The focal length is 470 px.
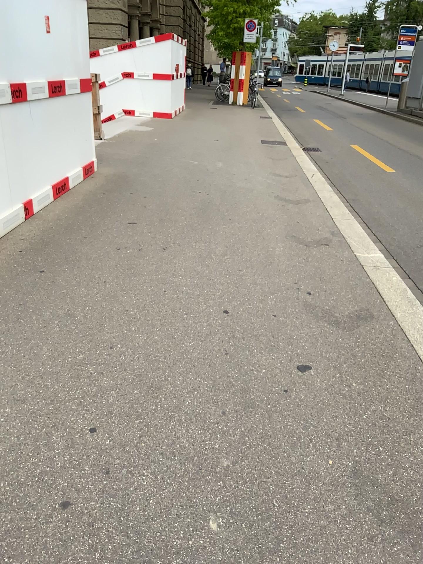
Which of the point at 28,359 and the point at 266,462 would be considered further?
the point at 28,359

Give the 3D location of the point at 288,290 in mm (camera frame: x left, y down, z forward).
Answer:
(-523, 72, 3211)

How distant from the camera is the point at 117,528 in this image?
148cm

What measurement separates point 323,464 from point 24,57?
13.1 feet

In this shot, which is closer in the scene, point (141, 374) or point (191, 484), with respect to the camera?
point (191, 484)

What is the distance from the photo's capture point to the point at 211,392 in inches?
85.1

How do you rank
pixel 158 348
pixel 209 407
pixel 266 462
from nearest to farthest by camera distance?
pixel 266 462, pixel 209 407, pixel 158 348

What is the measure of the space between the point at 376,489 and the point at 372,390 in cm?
63

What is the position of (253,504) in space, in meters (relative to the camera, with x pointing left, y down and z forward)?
(-0.14, 0.77, 1.61)

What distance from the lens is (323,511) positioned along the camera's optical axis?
1613mm

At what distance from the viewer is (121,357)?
7.72 ft

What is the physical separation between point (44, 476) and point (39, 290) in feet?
4.95

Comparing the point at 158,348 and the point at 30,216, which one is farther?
the point at 30,216

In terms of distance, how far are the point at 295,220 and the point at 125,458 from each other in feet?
11.0

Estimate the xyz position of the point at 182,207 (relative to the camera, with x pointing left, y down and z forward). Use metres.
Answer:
(0.30, -0.75, 4.76)

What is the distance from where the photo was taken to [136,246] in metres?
3.74

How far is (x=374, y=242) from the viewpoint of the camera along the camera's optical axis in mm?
4301

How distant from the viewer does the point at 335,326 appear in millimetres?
2805

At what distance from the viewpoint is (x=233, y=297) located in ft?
10.0

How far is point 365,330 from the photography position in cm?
279

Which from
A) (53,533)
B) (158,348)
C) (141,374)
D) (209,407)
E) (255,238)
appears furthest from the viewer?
(255,238)

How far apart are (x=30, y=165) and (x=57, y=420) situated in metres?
2.96

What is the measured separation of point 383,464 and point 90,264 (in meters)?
2.34
